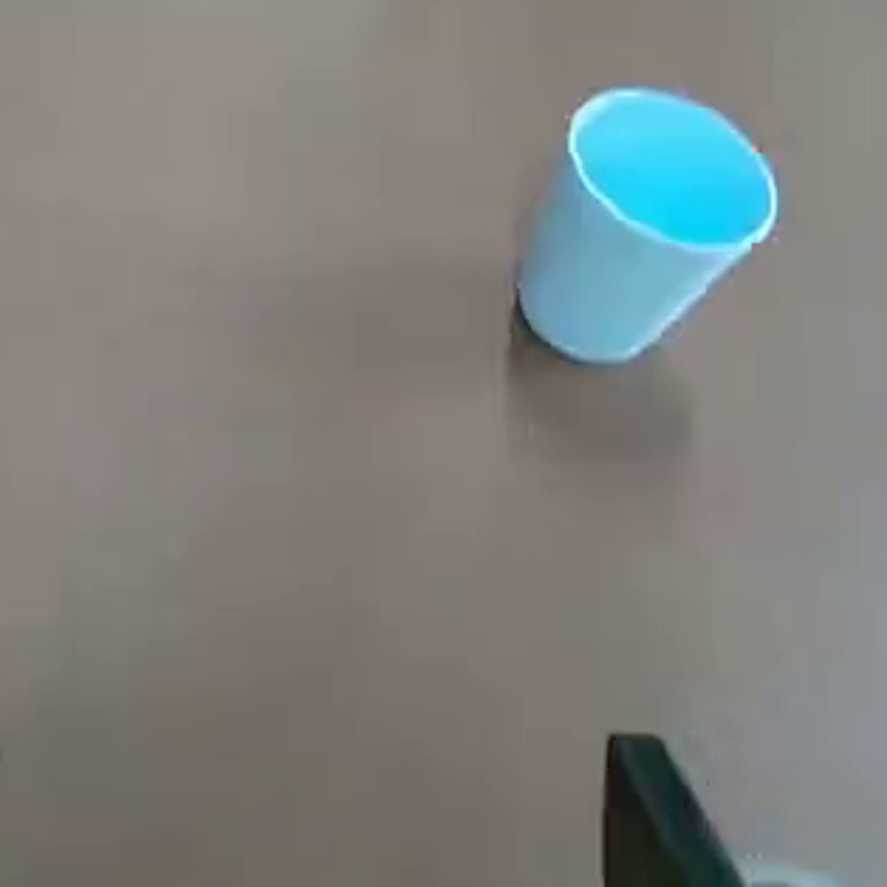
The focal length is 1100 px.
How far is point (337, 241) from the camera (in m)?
0.438
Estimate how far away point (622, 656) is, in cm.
37.2
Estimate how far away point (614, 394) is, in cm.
43.2
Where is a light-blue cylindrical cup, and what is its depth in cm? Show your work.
Position in the image: (662, 196)
Endpoints: (526, 318), (725, 118)
Apparent span = √((725 - 526)² + (318 - 118)²) = 282 px
Real span ≈ 10.2 cm
Depth = focal length · real span / apparent span = 1100 · 10.2 / 282 = 39.8 cm
